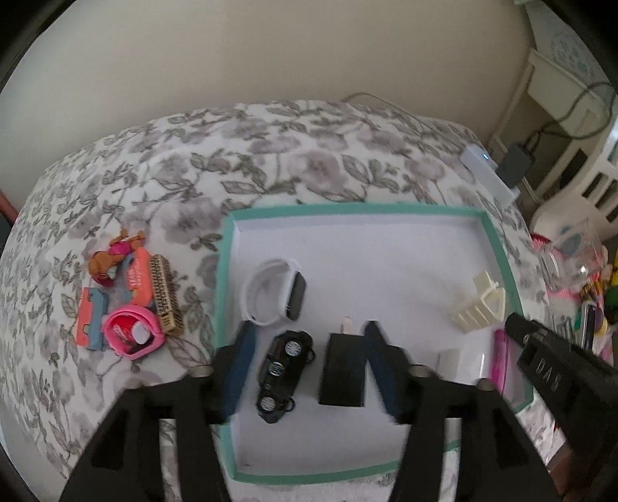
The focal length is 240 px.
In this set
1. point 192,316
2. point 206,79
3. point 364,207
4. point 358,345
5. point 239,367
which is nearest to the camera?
point 239,367

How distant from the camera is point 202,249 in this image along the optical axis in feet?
0.766

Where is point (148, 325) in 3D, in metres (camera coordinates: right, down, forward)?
(-0.142, 0.053, 0.172)

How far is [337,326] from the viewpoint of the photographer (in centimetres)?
19.9

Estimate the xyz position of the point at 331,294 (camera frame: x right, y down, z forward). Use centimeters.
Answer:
(2.1, 2.6, 21.2)

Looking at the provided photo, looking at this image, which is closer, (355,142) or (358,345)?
(358,345)

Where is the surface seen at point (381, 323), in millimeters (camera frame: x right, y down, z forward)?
(65, 52, 201)

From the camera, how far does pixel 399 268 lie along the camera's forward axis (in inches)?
8.82

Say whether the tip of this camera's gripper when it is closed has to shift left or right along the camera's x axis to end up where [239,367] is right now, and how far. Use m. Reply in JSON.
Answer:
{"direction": "left", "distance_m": 0.027}

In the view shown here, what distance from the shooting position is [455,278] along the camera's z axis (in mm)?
220

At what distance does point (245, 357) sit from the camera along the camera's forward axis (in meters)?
0.095

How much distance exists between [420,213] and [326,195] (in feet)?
0.356

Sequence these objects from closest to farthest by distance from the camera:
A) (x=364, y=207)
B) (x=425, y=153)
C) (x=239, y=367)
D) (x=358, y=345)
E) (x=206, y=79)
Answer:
(x=239, y=367)
(x=358, y=345)
(x=364, y=207)
(x=425, y=153)
(x=206, y=79)

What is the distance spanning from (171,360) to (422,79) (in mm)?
602

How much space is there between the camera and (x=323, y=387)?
0.140 m

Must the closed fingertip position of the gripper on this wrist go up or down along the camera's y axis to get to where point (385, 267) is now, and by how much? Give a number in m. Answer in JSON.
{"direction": "up", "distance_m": 0.033}

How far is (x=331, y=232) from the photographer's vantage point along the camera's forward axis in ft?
0.787

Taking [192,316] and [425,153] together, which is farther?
[425,153]

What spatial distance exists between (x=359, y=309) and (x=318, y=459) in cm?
14.0

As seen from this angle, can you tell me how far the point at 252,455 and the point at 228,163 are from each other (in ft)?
1.096

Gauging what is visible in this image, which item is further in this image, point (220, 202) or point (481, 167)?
point (481, 167)

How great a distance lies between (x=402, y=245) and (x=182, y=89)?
0.517 m

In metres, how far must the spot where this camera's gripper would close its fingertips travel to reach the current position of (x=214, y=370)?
0.064

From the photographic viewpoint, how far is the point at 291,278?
179mm

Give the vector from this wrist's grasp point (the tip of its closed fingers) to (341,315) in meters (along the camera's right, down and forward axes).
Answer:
(0.029, 0.009, 0.073)

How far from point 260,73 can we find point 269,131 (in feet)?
0.552

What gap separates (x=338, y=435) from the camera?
0.520ft
